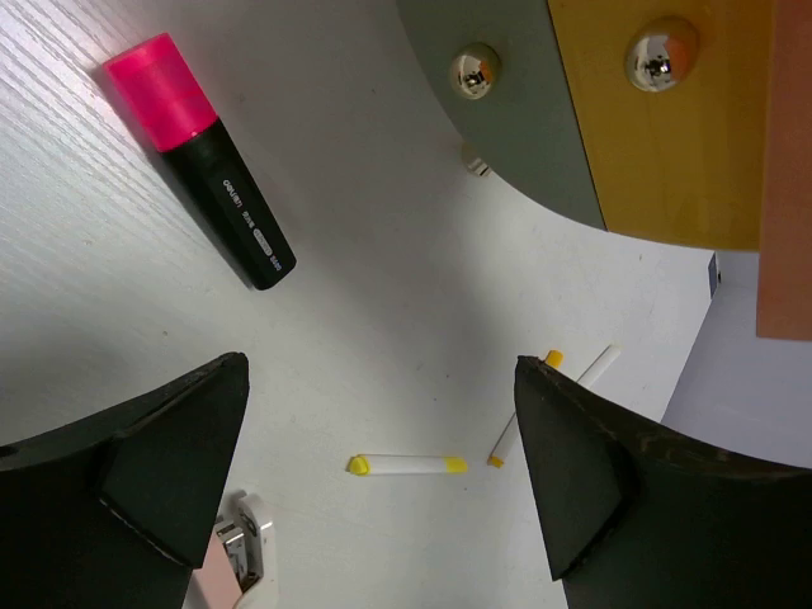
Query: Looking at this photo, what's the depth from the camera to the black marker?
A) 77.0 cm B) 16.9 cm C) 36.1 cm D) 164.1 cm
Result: B)
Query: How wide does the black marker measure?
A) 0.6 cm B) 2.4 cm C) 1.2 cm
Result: B)
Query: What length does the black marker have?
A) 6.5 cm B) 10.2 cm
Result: B)
